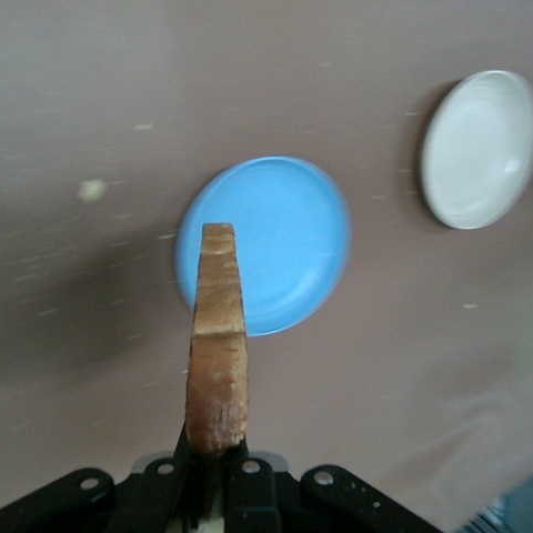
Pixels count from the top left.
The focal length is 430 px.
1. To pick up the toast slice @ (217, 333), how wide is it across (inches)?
0.7 inches
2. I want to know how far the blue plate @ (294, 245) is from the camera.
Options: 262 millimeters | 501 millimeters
501 millimeters
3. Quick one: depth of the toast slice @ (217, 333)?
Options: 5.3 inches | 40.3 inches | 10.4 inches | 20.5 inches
5.3 inches
